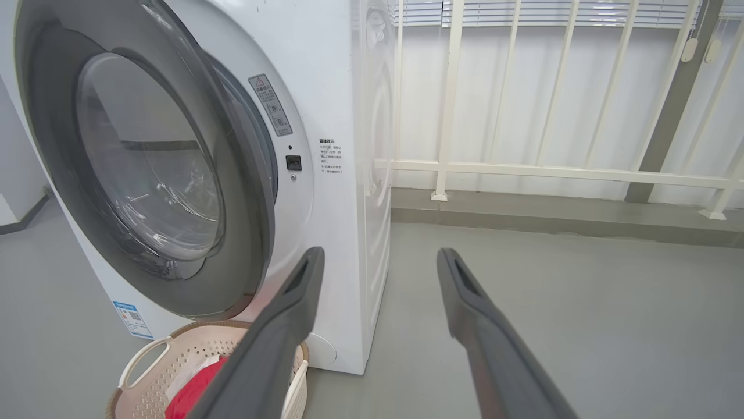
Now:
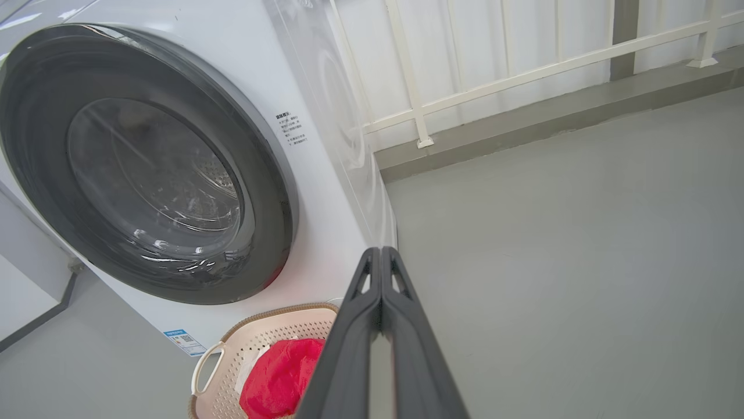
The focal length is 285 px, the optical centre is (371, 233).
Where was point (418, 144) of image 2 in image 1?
[432, 196]
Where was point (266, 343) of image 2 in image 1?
[216, 352]
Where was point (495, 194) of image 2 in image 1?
[491, 271]
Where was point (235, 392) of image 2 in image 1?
[165, 396]
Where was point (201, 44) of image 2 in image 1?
[273, 44]
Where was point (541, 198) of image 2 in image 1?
[534, 292]
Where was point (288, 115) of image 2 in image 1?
[332, 143]
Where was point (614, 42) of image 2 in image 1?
[640, 169]
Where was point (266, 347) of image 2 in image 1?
[215, 356]
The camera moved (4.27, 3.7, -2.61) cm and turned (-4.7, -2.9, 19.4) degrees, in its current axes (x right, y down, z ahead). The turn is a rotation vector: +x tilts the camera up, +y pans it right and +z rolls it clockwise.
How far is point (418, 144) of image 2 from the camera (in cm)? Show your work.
Match in image 1: (432, 196)
Lens distortion: small
With the camera's turn undone = (432, 196) rotated by (4.7, 2.9, -19.4) degrees = (428, 151)
Parallax in x = 428 - 418 = 10 px
Pixels from centre = 428 - 371 = 57 px
Depth = (focal length * move right - pixels from centre * move ahead) / parallax = (285 * 4.27 - 57 * (-2.61)) / 10 = (1216.95 - (-148.77)) / 10 = 1365.72 / 10 = 136.6 cm
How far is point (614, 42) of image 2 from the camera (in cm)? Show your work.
Match in image 1: (640, 169)
Lens distortion: too large to triangulate
Depth by eye: about 119.3 cm
